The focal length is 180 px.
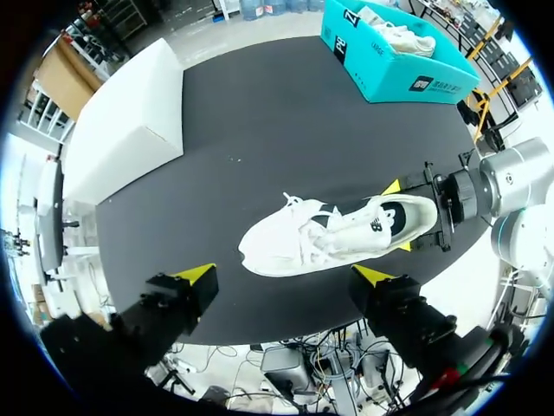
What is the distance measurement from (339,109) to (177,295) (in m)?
0.39

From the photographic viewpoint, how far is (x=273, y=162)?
1.036 ft

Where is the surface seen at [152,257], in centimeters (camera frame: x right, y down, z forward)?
(-27.5, 11.5, 30.9)

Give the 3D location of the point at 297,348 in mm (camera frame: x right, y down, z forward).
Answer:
(93, 827, 799)

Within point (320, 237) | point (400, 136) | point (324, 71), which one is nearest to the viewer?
point (320, 237)

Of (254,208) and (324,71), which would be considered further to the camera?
(324,71)

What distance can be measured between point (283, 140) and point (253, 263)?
0.22 m

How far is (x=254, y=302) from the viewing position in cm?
28.9

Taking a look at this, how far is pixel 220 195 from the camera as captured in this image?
1.031 ft

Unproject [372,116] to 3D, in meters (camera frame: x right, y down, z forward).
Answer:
(0.192, -0.184, 0.317)

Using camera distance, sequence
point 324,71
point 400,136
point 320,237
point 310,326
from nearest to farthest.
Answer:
point 320,237 < point 310,326 < point 400,136 < point 324,71

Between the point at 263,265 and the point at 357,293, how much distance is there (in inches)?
6.56

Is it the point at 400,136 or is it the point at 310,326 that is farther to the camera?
the point at 400,136

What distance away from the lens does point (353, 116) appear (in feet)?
1.05

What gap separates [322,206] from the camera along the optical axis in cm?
25.9

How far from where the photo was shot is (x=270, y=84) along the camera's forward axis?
1.113 ft

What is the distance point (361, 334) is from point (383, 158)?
99.5 cm

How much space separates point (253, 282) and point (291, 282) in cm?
6.6

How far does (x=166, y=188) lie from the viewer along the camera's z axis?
324mm

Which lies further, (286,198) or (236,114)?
(236,114)

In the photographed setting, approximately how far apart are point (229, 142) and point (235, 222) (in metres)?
0.15

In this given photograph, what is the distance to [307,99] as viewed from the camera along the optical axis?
329 millimetres

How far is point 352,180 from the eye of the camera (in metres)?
0.30
